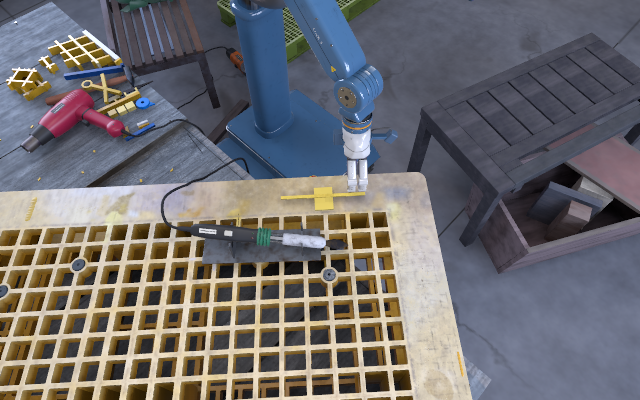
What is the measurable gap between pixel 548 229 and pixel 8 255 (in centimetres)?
191.2

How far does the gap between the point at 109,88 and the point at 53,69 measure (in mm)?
255

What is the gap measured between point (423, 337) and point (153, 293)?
0.670 meters

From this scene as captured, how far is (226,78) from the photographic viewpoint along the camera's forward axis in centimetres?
247.6

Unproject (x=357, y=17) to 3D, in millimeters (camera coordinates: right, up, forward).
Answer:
(235, 1142, 2744)

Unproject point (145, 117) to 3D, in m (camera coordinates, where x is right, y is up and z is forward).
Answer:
(-0.554, 0.262, 1.391)

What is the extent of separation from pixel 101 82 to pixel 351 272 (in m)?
1.086

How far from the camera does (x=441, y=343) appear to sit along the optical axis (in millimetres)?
863

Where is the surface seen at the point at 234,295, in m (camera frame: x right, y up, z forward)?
(-0.180, -0.201, 0.922)

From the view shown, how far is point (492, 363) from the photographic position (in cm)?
165.0

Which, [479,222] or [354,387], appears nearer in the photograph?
[354,387]

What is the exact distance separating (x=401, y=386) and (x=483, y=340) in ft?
2.973

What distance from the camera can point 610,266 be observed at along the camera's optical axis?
6.057 feet

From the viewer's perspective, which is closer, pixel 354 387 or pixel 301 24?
pixel 301 24

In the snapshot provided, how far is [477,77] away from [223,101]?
4.637 feet

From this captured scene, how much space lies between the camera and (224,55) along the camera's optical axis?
101.49 inches

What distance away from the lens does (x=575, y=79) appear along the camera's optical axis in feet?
5.907

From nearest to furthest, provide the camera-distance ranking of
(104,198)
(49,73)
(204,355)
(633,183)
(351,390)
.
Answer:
(204,355) < (351,390) < (104,198) < (49,73) < (633,183)

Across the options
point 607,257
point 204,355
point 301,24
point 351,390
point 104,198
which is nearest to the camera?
point 301,24

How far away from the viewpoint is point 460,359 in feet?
2.777

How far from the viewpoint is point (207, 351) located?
862 millimetres

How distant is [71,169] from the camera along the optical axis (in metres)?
1.288
